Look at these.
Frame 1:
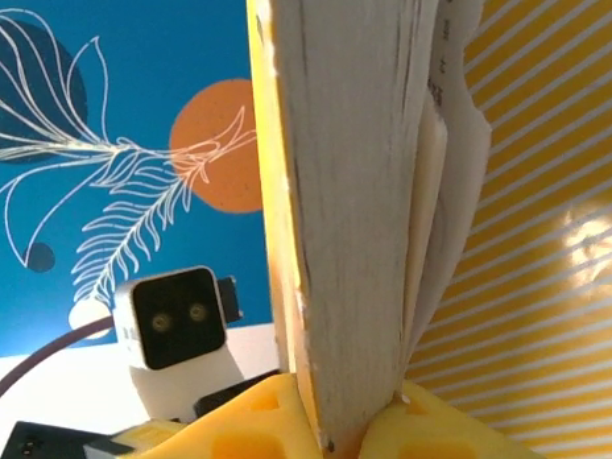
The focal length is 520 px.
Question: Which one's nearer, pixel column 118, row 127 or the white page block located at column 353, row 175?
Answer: the white page block located at column 353, row 175

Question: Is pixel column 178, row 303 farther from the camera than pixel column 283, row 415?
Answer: yes

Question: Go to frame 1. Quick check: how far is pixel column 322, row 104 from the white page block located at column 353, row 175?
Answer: 10mm

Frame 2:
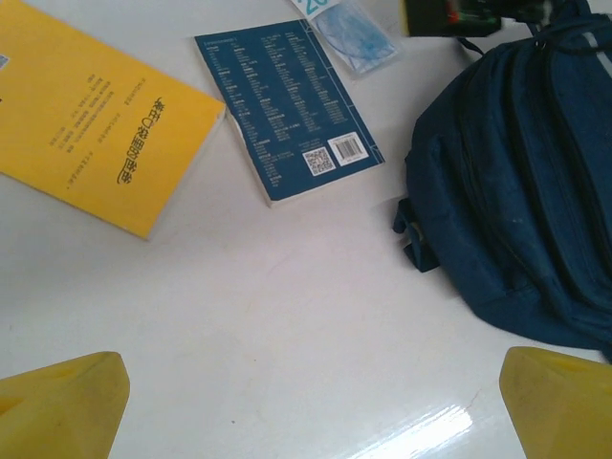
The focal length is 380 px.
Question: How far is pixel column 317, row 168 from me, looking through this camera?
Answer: 358mm

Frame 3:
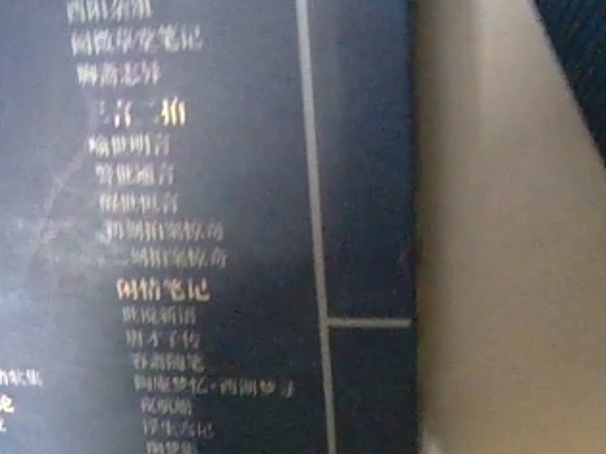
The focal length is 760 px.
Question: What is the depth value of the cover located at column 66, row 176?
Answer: 82mm

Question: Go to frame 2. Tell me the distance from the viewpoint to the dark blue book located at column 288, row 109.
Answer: 369mm

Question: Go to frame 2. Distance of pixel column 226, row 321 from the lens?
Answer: 305mm

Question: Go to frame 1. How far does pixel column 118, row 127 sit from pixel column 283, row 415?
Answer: 600mm

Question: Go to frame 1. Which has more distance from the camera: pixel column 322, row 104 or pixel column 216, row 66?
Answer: pixel column 216, row 66

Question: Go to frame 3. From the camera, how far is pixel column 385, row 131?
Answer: 73mm

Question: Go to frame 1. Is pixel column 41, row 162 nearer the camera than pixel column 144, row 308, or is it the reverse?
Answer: pixel column 144, row 308

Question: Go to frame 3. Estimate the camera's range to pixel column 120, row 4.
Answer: 74mm

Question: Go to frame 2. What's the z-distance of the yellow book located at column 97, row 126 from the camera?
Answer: 319mm

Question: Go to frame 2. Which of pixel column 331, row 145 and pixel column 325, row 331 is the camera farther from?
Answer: pixel column 331, row 145

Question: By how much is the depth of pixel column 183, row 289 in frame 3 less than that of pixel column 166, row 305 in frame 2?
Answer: 213mm

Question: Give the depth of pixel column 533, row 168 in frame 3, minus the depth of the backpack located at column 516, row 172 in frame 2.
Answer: -230mm

